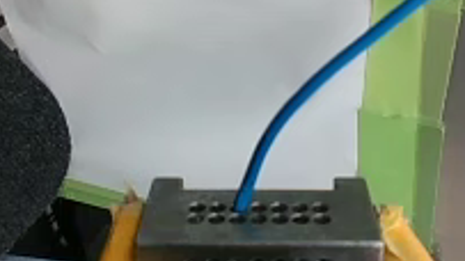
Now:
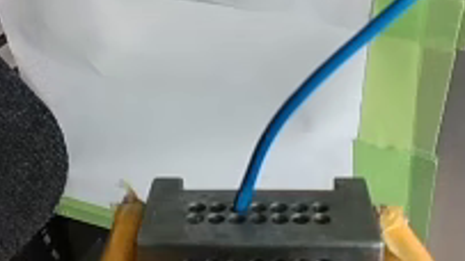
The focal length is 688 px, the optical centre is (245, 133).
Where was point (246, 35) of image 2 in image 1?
[245, 4]
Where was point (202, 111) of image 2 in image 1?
[204, 85]
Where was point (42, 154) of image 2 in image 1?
[44, 136]
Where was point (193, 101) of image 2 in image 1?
[194, 76]
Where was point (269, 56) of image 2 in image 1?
[269, 25]
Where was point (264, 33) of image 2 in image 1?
[264, 1]
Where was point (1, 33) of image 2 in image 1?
out of view
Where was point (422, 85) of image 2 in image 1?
[427, 49]
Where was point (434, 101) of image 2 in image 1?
[439, 66]
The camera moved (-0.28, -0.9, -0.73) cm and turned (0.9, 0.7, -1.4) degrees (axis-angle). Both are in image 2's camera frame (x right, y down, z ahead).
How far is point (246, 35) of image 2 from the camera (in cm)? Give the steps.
Match in image 1: (245, 4)
Lens distortion: small
Without the rotation = (245, 4) rotated by (-0.9, -0.7, 1.4) degrees = (240, 15)
Disparity in y = 15 − 35 = -20 px
Pixels from centre = 15 − 133 = -118 px
Depth = (focal length × move down − pixels from centre × move ahead) / disparity = (688 × (-0.9) − (-118) × (-0.73)) / (-20) = (-619.2 − 86.14) / (-20) = -705.34 / (-20) = 35.3 cm
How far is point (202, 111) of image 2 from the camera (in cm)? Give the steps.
Match in image 1: (204, 85)
Lens distortion: small
Without the rotation = (204, 85) rotated by (-0.9, -0.7, 1.4) degrees = (197, 95)
Disparity in y = 95 − 111 = -16 px
Pixels from centre = 95 − 133 = -38 px
Depth = (focal length × move down − pixels from centre × move ahead) / disparity = (688 × (-0.9) − (-38) × (-0.73)) / (-16) = (-619.2 − 27.74) / (-16) = -646.94 / (-16) = 40.4 cm
